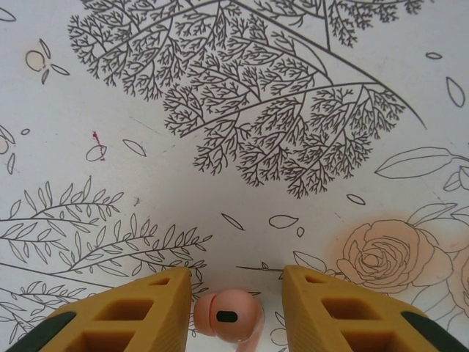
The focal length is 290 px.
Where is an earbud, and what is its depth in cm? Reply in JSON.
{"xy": [230, 314], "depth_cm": 8.6}
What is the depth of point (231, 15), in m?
0.073
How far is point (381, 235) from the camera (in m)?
0.087
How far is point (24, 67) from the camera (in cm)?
8.0
